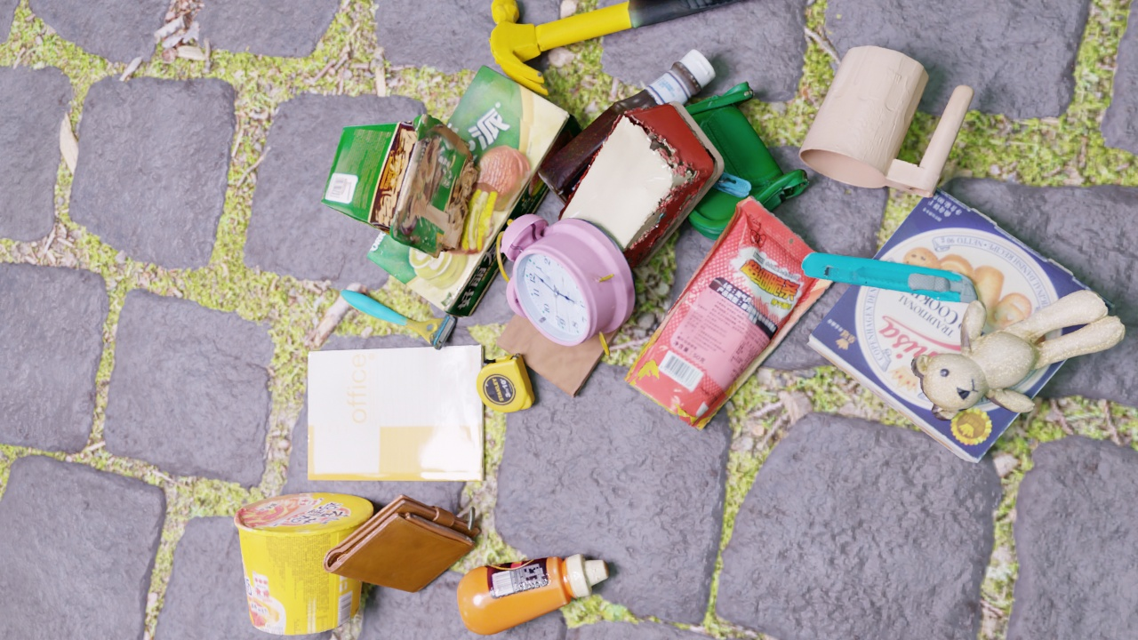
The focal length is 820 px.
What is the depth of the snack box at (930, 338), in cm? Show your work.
Edges: (875, 255), (1046, 383)
True size across the view ~ 19.3 cm
Apparent size = sqrt((1046 - 875)**2 + (383 - 255)**2) = 214 px
Distance = focal length * true size / apparent size = 820 * 19.3 / 214 = 74.0 cm
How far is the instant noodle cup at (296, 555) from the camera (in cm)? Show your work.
Edges: (303, 493), (303, 634)
True size across the view ~ 14.5 cm
Apparent size = 634 - 493 = 141 px
Distance = focal length * true size / apparent size = 820 * 14.5 / 141 = 84.3 cm
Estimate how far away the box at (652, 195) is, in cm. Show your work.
Edges: (688, 113), (605, 233)
True size across the view ~ 13.6 cm
Apparent size = sqrt((688 - 605)**2 + (233 - 113)**2) = 146 px
Distance = focal length * true size / apparent size = 820 * 13.6 / 146 = 76.4 cm
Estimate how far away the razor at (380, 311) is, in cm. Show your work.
Edges: (340, 296), (455, 326)
True size across the view ~ 12.9 cm
Apparent size = sqrt((455 - 340)**2 + (326 - 296)**2) = 119 px
Distance = focal length * true size / apparent size = 820 * 12.9 / 119 = 88.9 cm
